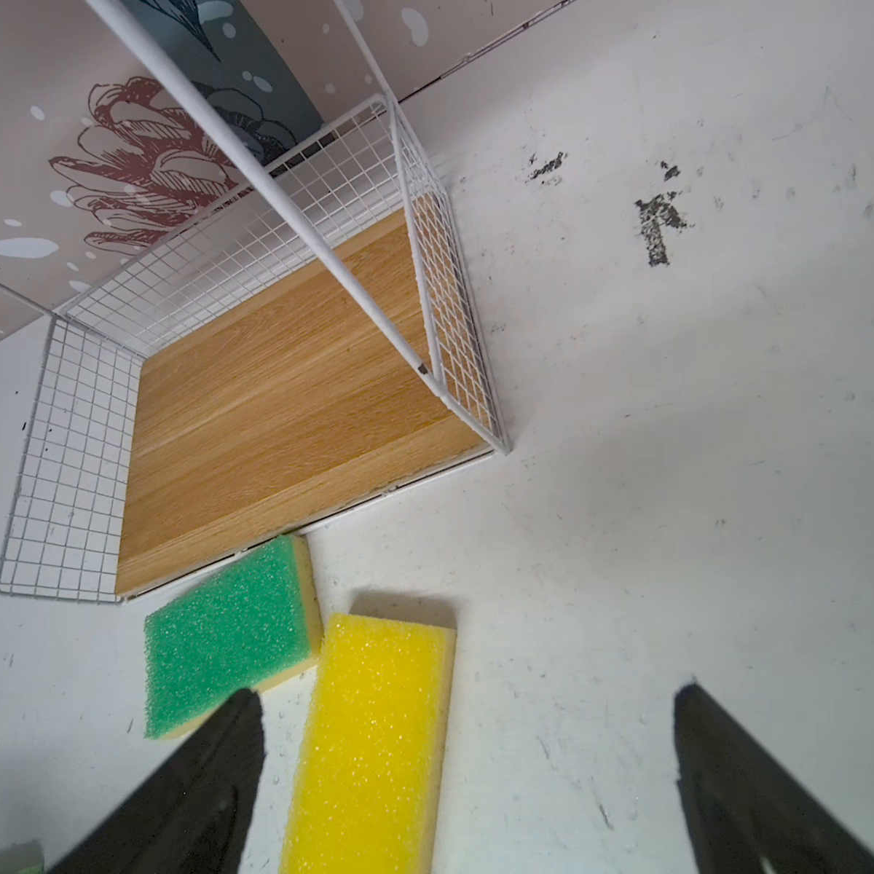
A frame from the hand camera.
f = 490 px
1. Is a 1in forward movement of the gripper going to overshoot the yellow sponge @ (364, 805) with the fingertips?
No.
2. To get to the yellow sponge @ (364, 805), what vertical direction in the photo does the green sponge @ (238, 635) need to move in?
Down.
3. Horizontally in the image, which side of the green sponge @ (238, 635) is the gripper on?
Right.
